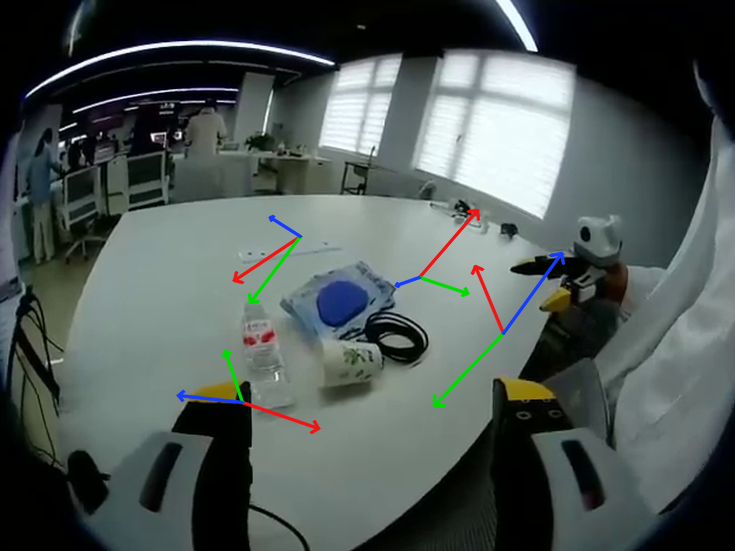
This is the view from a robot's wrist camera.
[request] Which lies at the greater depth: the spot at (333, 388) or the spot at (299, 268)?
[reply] The farther one is the spot at (299, 268).
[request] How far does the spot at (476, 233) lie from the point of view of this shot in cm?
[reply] 131.9 centimetres.
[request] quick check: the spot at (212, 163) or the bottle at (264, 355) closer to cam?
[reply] Going with the bottle at (264, 355).
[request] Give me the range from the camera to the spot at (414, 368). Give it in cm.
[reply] Its depth is about 38.2 centimetres.
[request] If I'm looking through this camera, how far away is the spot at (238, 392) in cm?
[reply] About 8.7 centimetres from the camera.
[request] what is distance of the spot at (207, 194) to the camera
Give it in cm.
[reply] Approximately 102.2 centimetres.
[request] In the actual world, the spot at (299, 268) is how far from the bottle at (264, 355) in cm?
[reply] The distance is about 31.6 centimetres.
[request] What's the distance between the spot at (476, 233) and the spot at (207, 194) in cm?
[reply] Estimated: 148.2 centimetres.
